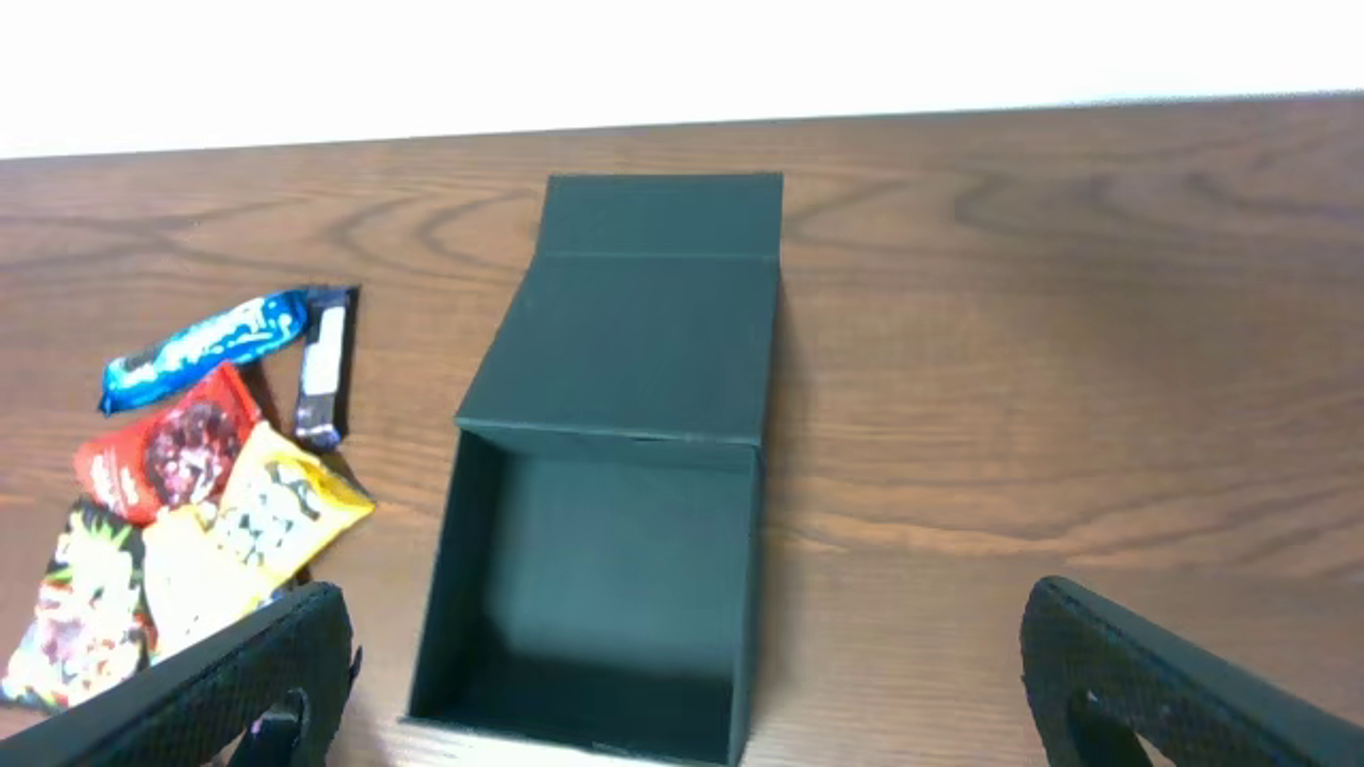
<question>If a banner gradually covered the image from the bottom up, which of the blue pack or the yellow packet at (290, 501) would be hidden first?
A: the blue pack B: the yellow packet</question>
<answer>B</answer>
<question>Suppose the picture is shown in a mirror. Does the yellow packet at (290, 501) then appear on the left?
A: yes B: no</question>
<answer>B</answer>
